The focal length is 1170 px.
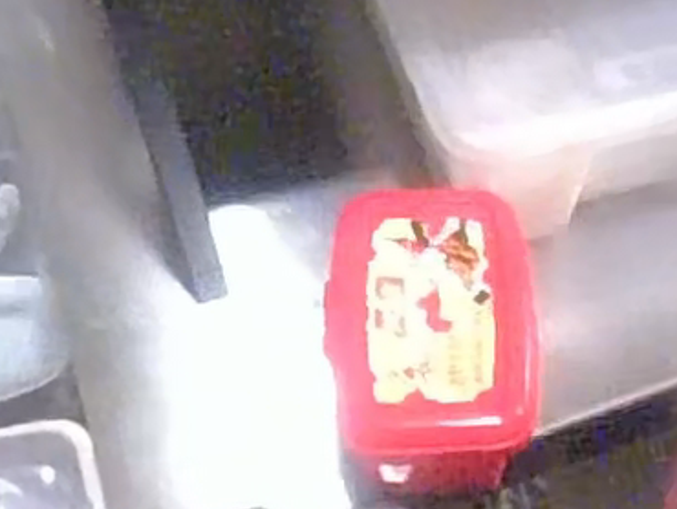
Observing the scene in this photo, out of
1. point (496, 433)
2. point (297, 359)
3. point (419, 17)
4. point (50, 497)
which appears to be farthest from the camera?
point (50, 497)

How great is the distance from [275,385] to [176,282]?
0.291 feet

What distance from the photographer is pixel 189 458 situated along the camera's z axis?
69.9cm

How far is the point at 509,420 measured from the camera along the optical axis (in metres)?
0.589

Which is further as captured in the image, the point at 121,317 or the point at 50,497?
the point at 50,497

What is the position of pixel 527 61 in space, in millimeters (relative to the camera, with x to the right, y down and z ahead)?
(109, -111, 660)

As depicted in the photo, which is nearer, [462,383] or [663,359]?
[462,383]

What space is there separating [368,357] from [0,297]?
1.816 ft

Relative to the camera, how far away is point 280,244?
74.9cm

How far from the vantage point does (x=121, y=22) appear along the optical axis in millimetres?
578

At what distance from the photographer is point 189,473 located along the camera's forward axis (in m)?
0.695

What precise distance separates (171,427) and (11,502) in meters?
0.299

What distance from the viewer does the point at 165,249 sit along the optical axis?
2.458ft

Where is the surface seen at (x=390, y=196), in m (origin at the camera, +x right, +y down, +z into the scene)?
(0.030, -0.033, 0.662)

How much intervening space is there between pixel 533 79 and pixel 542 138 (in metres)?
0.037

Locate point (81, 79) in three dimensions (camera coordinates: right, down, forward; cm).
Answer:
(-20.1, -13.8, 93.4)

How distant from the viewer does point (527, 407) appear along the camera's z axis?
59.3 centimetres

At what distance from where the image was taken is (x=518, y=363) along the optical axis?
605mm

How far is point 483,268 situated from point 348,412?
0.365 feet

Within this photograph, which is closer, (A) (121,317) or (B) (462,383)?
(B) (462,383)

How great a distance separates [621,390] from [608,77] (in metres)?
0.188

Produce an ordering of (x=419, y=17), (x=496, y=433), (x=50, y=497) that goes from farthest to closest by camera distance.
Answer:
(x=50, y=497) → (x=419, y=17) → (x=496, y=433)

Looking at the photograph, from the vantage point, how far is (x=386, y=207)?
0.660 metres
